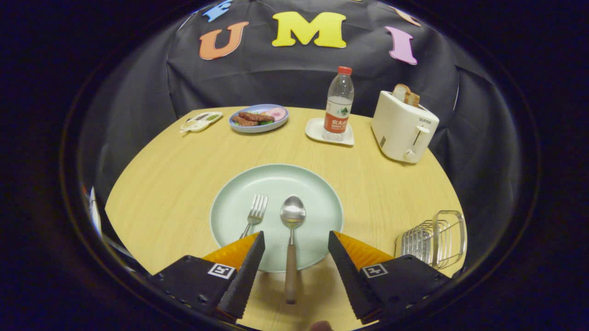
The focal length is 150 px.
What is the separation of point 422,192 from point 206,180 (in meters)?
0.500

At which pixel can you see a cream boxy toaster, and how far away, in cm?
(402, 131), 27.6 cm

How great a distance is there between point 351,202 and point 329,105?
259 millimetres

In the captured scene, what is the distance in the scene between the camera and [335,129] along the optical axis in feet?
1.202

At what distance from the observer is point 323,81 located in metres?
0.566

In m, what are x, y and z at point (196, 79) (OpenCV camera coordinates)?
(-0.598, -0.595, 0.541)

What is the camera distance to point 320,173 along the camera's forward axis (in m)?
0.307

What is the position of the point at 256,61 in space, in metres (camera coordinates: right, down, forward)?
(-0.203, -0.593, 0.509)

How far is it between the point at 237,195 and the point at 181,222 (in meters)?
0.133

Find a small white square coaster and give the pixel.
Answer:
[317,131]

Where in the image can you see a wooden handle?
(291,270)

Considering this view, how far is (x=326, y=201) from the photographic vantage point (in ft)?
0.770

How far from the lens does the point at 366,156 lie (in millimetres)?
359

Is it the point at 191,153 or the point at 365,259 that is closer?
the point at 365,259

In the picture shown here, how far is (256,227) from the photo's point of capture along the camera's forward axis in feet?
0.655

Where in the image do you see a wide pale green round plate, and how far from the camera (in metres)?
(317,192), 0.251 metres

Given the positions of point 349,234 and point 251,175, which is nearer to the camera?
point 349,234

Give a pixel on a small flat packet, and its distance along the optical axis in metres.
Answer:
[201,122], 0.449 metres

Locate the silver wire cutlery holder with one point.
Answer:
[432, 239]

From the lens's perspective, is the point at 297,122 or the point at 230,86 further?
the point at 230,86

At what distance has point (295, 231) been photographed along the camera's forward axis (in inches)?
7.87

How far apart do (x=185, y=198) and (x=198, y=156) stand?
152mm

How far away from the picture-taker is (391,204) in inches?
9.47
